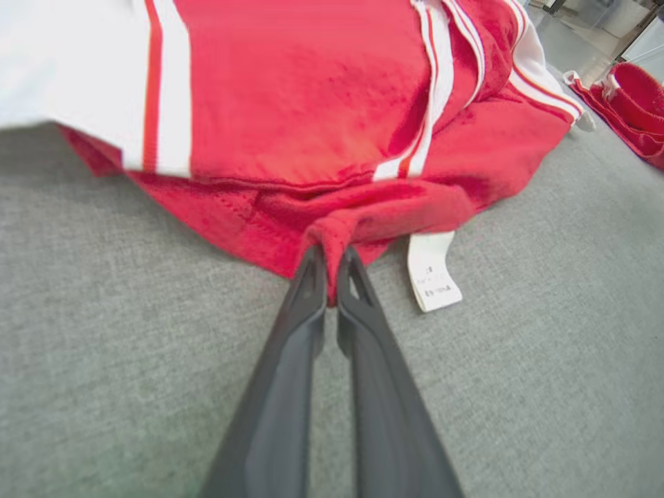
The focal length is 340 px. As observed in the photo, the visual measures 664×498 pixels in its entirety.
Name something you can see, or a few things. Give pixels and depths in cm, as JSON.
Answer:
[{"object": "red cloth", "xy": [292, 104], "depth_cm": 12.2}, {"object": "white label", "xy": [431, 272], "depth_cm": 13.5}]

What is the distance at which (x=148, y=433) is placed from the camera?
82 millimetres

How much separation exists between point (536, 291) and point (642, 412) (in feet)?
0.243

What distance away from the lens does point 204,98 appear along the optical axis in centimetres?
10.5

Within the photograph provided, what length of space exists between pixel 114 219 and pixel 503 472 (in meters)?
0.152

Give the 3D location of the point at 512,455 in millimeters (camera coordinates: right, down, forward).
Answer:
(63, 72, 119)

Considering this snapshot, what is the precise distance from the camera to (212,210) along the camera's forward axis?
10.9 cm

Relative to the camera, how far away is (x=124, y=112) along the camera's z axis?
0.092m

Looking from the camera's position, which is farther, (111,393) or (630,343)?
(630,343)

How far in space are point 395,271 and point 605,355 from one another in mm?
118

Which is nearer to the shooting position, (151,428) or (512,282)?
(151,428)

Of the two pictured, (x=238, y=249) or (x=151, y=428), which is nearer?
(x=151, y=428)

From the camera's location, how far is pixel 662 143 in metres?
0.334

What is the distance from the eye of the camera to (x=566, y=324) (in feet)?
0.529

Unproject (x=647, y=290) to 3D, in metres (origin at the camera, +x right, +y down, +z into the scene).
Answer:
(0.197, 0.026, 0.209)

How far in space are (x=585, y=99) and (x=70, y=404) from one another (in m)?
0.522

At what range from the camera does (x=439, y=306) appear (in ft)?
0.430

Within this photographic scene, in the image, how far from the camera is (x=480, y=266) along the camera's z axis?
6.08 inches
